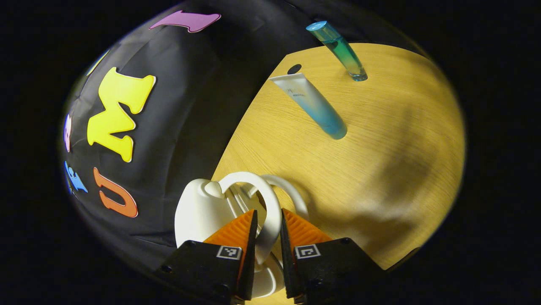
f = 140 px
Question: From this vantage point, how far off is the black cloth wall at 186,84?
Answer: About 0.309m.

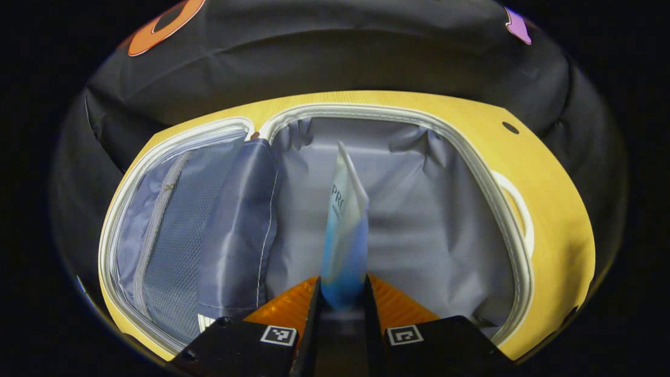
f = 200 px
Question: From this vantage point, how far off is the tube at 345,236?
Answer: About 0.107m.

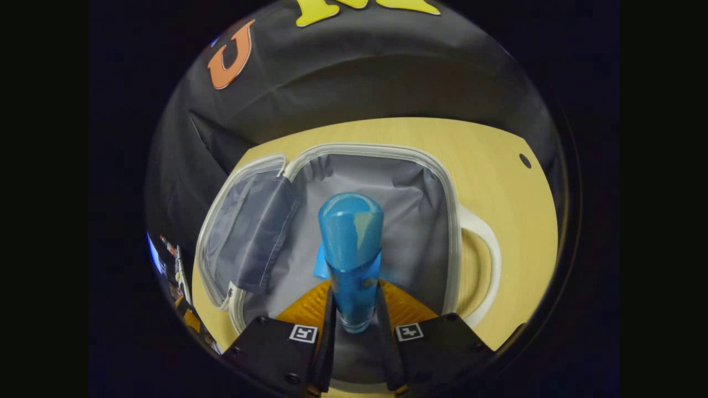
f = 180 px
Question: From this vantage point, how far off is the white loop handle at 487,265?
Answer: About 0.175m.

